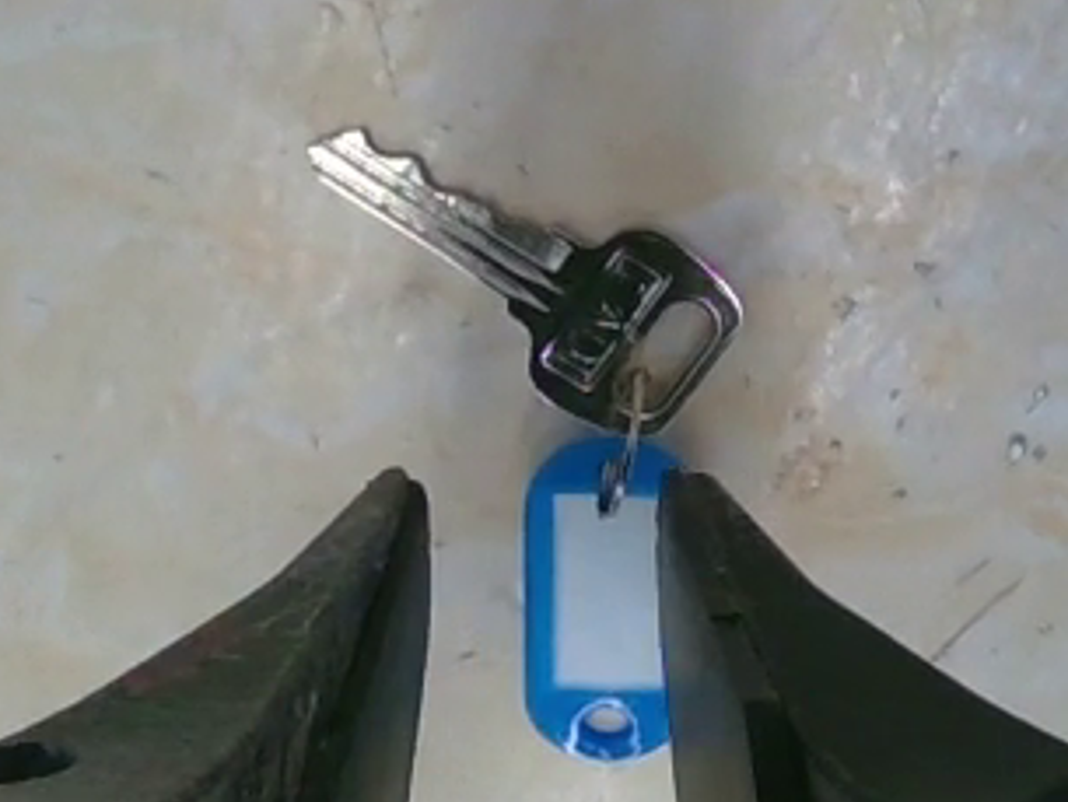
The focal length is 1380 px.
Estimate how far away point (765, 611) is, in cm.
10.0
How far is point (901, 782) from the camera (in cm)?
6.6
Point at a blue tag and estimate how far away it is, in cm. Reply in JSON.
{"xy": [597, 702], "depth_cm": 18.0}
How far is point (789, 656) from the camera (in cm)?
9.2
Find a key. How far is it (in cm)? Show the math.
Location: (590, 306)
Opposite edges: (351, 131), (700, 384)
Apparent span = sqrt((700 - 351)**2 + (384 - 131)**2) = 431 px
True span ~ 5.1 cm
Depth = focal length * true span / apparent span = 1380 * 5.1 / 431 = 16.3 cm
